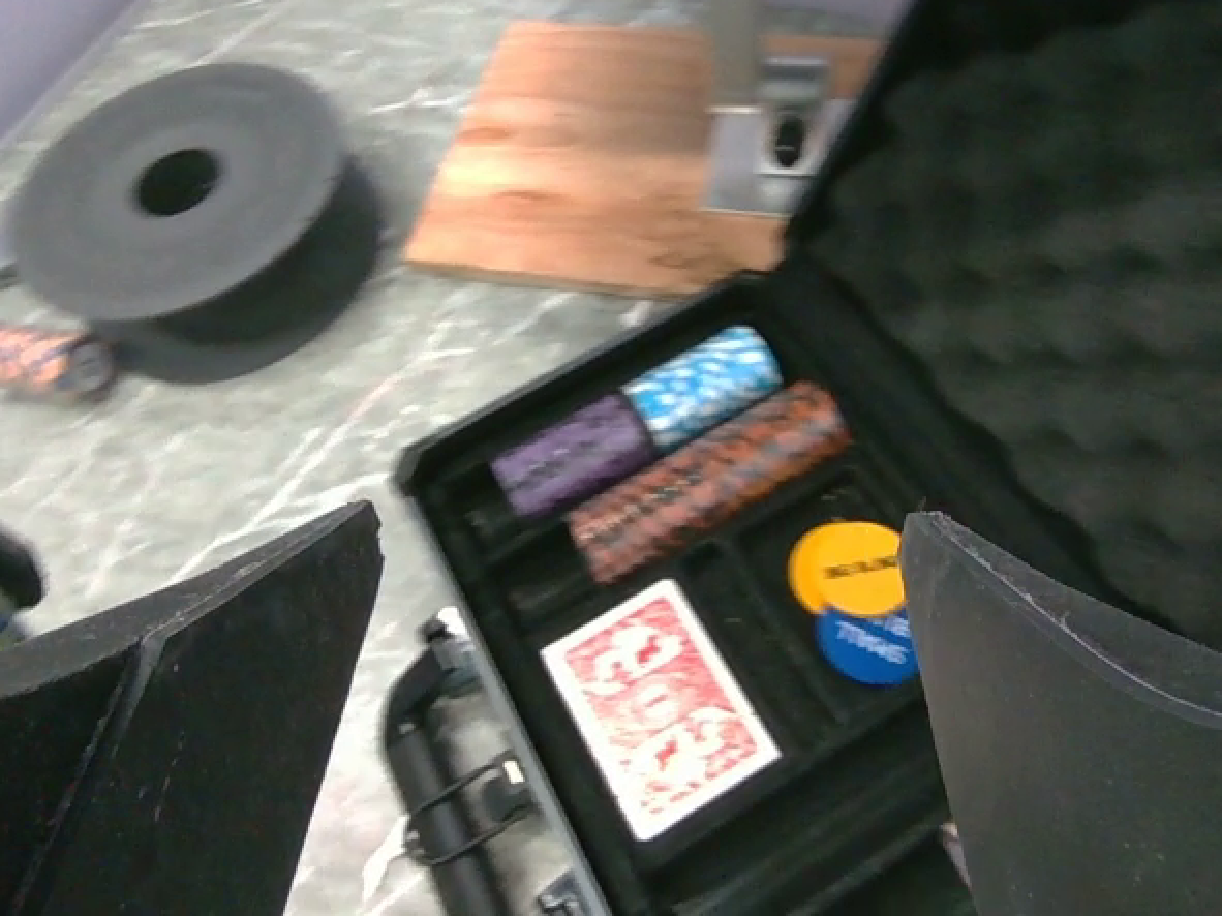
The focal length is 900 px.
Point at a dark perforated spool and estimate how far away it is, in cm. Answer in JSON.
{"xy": [193, 214], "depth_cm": 50.1}
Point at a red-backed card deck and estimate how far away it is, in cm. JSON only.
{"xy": [650, 689], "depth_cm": 38.3}
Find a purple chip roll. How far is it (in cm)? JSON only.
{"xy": [590, 451], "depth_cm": 42.5}
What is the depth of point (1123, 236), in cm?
33.6
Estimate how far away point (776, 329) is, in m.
0.450
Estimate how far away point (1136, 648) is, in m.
0.087
